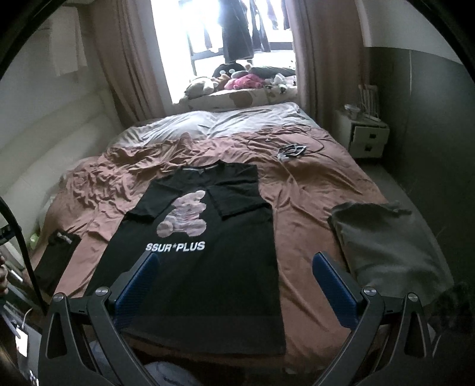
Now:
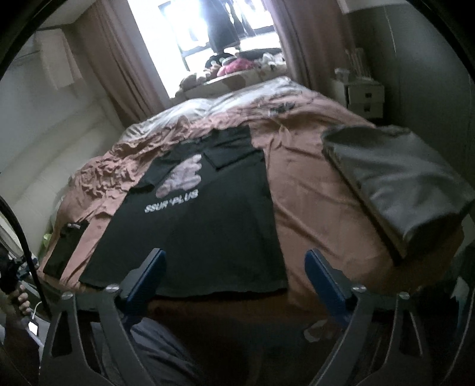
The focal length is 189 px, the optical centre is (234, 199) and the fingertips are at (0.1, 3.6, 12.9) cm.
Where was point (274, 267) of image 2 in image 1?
[276, 336]
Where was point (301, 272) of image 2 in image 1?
[297, 340]
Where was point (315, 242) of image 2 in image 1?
[311, 317]
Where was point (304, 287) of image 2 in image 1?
[298, 351]
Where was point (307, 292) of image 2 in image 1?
[300, 356]
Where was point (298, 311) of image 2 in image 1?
[292, 371]
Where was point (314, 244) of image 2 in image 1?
[310, 319]
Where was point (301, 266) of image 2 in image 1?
[297, 335]
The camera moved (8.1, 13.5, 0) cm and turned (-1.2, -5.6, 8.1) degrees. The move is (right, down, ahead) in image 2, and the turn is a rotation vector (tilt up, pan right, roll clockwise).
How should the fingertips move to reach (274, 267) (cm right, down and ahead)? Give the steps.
Match in image 1: (276, 336)
Lens distortion: too large to triangulate
Depth by eye ≈ 28.3 cm
Right of the camera ≈ 6.4 cm
Down from the camera ≈ 10.8 cm
From the fingertips = (right, down, depth) - fingertips = (6.4, 10.8, 28.3) - (0.1, 3.6, 12.9) = (6.3, 7.2, 15.4) cm
Between the fingers? no
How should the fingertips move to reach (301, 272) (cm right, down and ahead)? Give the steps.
Match in image 1: (297, 340)
Lens distortion: too large to triangulate
Depth by eye ≈ 26.6 cm
Right of the camera ≈ 10.5 cm
Down from the camera ≈ 11.3 cm
From the fingertips = (right, down, depth) - fingertips = (10.5, 11.3, 26.6) - (0.1, 3.6, 12.9) = (10.4, 7.7, 13.7) cm
Between the fingers? no
